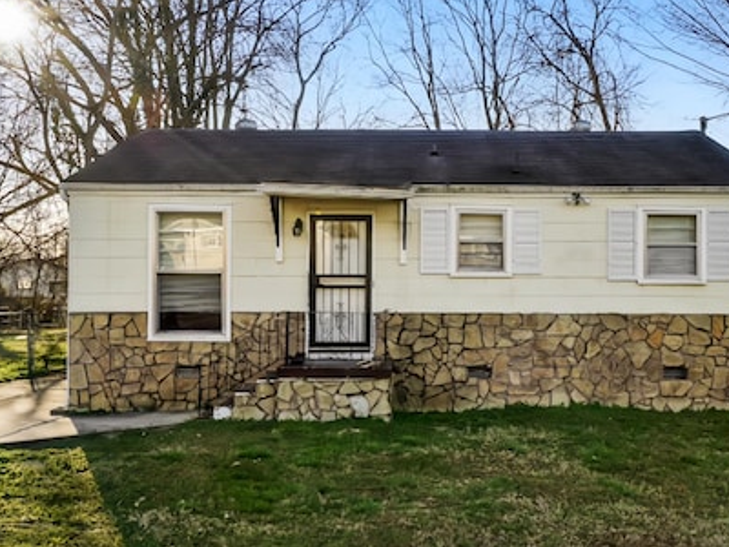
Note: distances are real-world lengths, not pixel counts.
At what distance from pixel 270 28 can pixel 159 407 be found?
43.4 feet

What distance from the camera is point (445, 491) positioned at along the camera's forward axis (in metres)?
5.48

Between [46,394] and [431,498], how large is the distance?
7.62 meters

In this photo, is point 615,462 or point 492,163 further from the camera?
point 492,163

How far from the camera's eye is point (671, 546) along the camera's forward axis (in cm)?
425

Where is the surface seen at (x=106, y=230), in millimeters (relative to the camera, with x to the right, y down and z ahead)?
(-3538, -591, 9336)

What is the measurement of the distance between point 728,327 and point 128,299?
338 inches

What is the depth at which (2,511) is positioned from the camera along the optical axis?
5.17 meters

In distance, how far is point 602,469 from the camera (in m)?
6.07

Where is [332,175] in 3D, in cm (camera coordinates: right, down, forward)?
(-45, -146, 971)

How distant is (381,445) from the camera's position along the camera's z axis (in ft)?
22.7

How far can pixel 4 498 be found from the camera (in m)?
5.46

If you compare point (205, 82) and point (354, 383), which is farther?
point (205, 82)

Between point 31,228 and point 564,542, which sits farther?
point 31,228

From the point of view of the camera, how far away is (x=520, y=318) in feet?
29.8

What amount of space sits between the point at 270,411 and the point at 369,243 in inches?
108

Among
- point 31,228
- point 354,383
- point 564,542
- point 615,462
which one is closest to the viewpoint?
point 564,542

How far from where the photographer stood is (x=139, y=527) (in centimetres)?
477

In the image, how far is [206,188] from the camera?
30.4ft

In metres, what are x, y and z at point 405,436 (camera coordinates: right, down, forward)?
(0.48, 1.87, 7.31)

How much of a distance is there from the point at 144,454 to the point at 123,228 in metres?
3.79

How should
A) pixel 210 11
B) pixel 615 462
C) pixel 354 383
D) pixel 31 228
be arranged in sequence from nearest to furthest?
1. pixel 615 462
2. pixel 354 383
3. pixel 210 11
4. pixel 31 228

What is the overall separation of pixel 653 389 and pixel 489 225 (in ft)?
11.1
